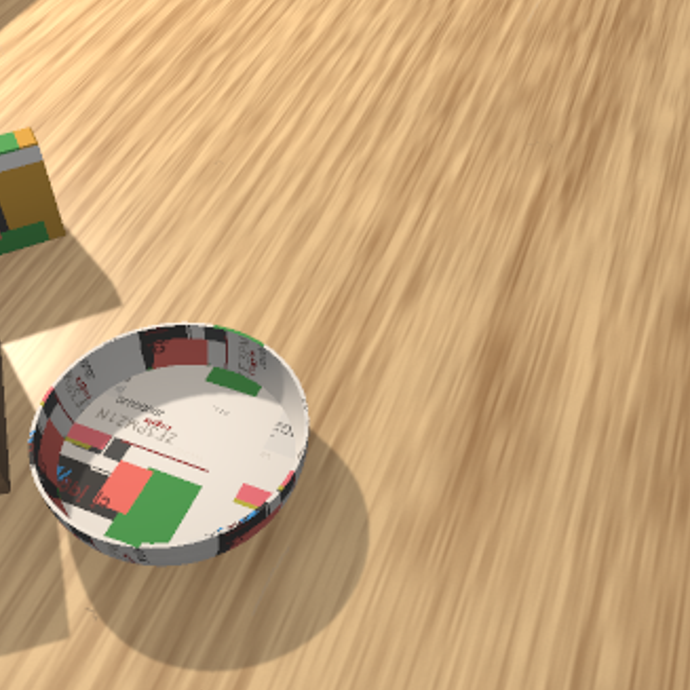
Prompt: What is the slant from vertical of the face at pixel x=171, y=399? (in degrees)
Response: 90°

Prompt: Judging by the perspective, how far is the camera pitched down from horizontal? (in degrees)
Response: 48°

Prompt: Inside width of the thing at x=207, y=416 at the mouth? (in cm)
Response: 9 cm

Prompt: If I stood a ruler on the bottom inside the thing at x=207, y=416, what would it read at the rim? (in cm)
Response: 2 cm

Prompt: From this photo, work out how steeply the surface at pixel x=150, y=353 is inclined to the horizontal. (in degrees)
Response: 76°

